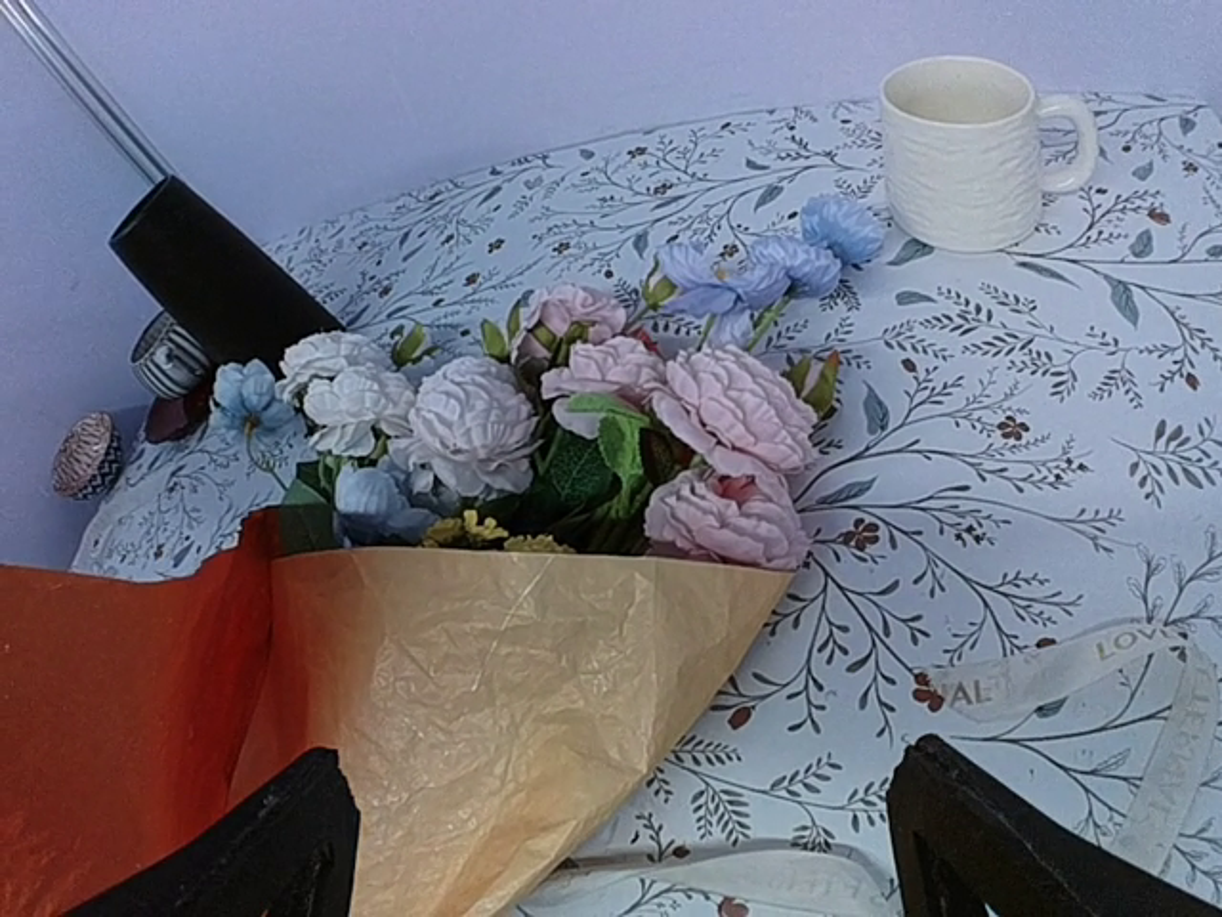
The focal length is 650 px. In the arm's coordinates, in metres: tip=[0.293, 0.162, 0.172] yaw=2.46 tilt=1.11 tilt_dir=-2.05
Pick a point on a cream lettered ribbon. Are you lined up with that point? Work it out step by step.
Cream lettered ribbon: at (1003, 688)
Going straight down, the gripper lands at: (782, 824)
Error right in the image ~ 0.093 m
Error up in the image ~ 0.037 m
Image right, in the arm's axes = (cos(yaw), sin(yaw)) = (cos(2.46), sin(2.46)) = (-0.777, 0.630)
Image up, in the arm's axes = (-sin(yaw), cos(yaw)) = (-0.630, -0.777)
Move = error right * image right + error up * image up = 0.093 * (-0.777, 0.630) + 0.037 * (-0.630, -0.777) = (-0.096, 0.030) m
Target = tip + move = (0.293, 0.162) + (-0.096, 0.030) = (0.197, 0.192) m
Length of the move = sqrt((-0.096)**2 + 0.030**2) = 0.101 m
Lined up (within 0.02 m)? 0.101 >= 0.02, so no
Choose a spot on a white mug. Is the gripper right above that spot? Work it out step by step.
White mug: at (969, 182)
Going straight down, the gripper lands at: (782, 824)
Error right in the image ~ 0.159 m
Error up in the image ~ 0.269 m
Image right, in the arm's axes = (cos(yaw), sin(yaw)) = (cos(2.46), sin(2.46)) = (-0.777, 0.630)
Image up, in the arm's axes = (-sin(yaw), cos(yaw)) = (-0.630, -0.777)
Move = error right * image right + error up * image up = 0.159 * (-0.777, 0.630) + 0.269 * (-0.630, -0.777) = (-0.293, -0.109) m
Target = tip + move = (0.293, 0.162) + (-0.293, -0.109) = (0.000, 0.053) m
Length of the move = sqrt((-0.293)**2 + (-0.109)**2) = 0.313 m
Lined up (within 0.02 m)? 0.313 >= 0.02, so no
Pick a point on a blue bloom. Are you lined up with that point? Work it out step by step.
Blue bloom: at (842, 224)
Going straight down, the gripper lands at: (782, 824)
Error right in the image ~ 0.086 m
Error up in the image ~ 0.278 m
Image right, in the arm's axes = (cos(yaw), sin(yaw)) = (cos(2.46), sin(2.46)) = (-0.777, 0.630)
Image up, in the arm's axes = (-sin(yaw), cos(yaw)) = (-0.630, -0.777)
Move = error right * image right + error up * image up = 0.086 * (-0.777, 0.630) + 0.278 * (-0.630, -0.777) = (-0.242, -0.162) m
Target = tip + move = (0.293, 0.162) + (-0.242, -0.162) = (0.051, 0.000) m
Length of the move = sqrt((-0.242)**2 + (-0.162)**2) = 0.291 m
Lined up (within 0.02 m)? 0.291 >= 0.02, so no
